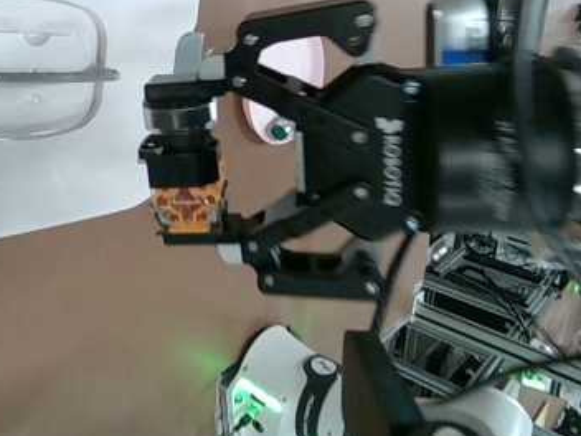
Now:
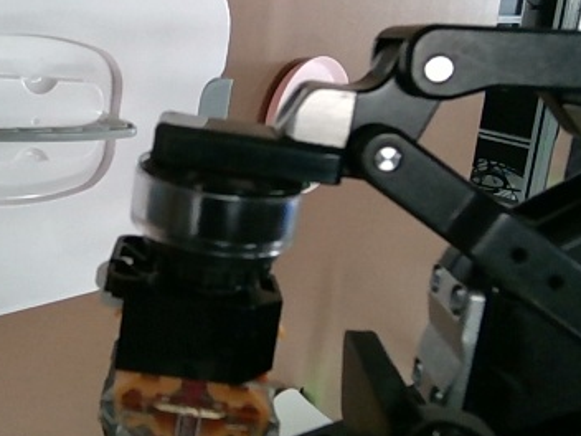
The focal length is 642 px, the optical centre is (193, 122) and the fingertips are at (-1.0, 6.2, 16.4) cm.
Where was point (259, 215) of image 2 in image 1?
[197, 113]
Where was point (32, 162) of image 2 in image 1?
[33, 105]
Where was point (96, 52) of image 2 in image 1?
[83, 10]
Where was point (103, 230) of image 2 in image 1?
[98, 164]
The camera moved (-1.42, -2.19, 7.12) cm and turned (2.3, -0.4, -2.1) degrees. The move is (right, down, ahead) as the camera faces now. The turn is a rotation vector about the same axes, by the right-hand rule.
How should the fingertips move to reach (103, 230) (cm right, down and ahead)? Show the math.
Match in image 1: (98, 164)
Lens distortion: small
With the camera's turn undone = (98, 164) rotated by (-2.3, 0.4, 2.1) degrees = (100, 186)
Shift in y = 186 - 230 = -44 px
Pixels from centre = 186 - 122 = 64 px
Depth = (focal length · move down - pixels from centre · move ahead) / shift = (642 · (-2.19) - 64 · 7.12) / (-44) = (-1405.98 - 455.68) / (-44) = -1861.66 / (-44) = 42.3 cm
Right of the camera = (x - centre x) · depth / focal length = (103 - 193) · 42.3 / 642 = -5.9 cm
Down from the camera = (y - centre y) · depth / focal length = (230 - 122) · 42.3 / 642 = 7.1 cm
From the fingertips = (right, down, depth) - fingertips = (-5.9, 7.1, 42.3) - (-1.0, 6.2, 16.4) = (-4.9, 0.9, 25.9) cm
Is that point where the fingertips would close? no
